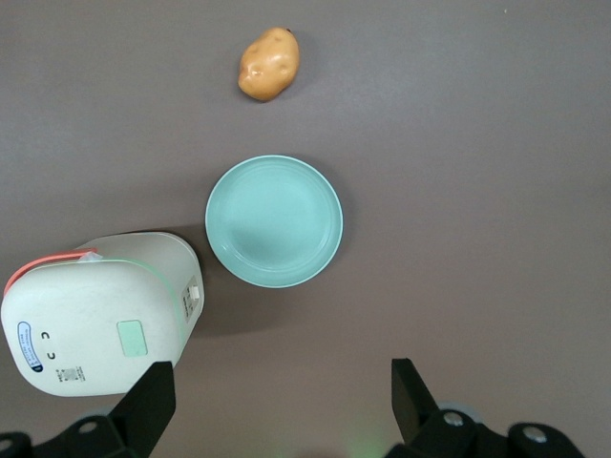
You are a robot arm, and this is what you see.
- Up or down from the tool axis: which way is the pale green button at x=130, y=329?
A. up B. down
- B. down
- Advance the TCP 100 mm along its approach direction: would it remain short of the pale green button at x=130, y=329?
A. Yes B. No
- A. Yes
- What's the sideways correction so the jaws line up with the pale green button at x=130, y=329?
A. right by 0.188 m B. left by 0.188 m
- B. left by 0.188 m
